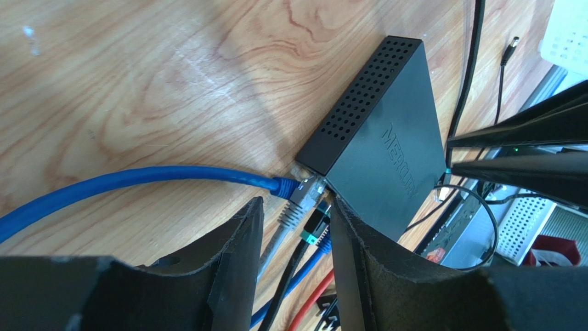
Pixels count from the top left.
Q1. Is the switch seen at 386,145 less than 10 centimetres from the camera?
A1. No.

Q2. At what distance from the camera does the grey-booted plug seen at 295,207 appear (cm)? Spell it out.
A2. Seventeen centimetres.

Q3. closer to camera: the spot at pixel 167,68 or the spot at pixel 475,77?
A3. The spot at pixel 167,68.

Q4. If you measured from the camera, would the spot at pixel 294,44 or the spot at pixel 362,37 be closer?
A4. The spot at pixel 294,44.

Q5. Ranking the spot at pixel 344,295 and the spot at pixel 330,176 by distance from the camera, which comes out farther?
A5. The spot at pixel 330,176.

Q6. Estimate the distance between the camera and the spot at pixel 343,32. Report lengths in cm. Spell it out.
A6. Sixteen centimetres.

Q7. How long would a straight line from the switch seen at 386,145 to the spot at pixel 344,295 be (cm)? Spell it out.
A7. Twelve centimetres.

Q8. Distance of the grey-booted plug seen at 295,207 relative to the spot at pixel 330,176 (cm)? Spell it out.
A8. Three centimetres.

